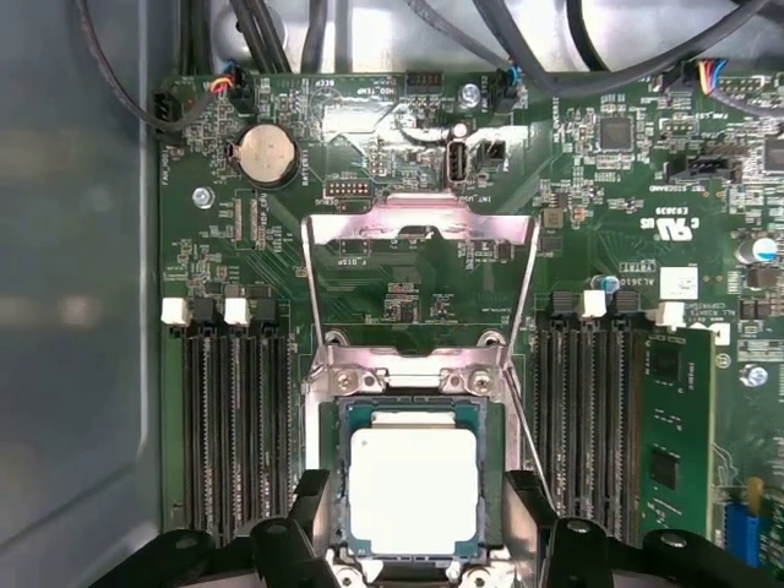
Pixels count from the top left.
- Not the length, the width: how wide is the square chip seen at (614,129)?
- 11 millimetres
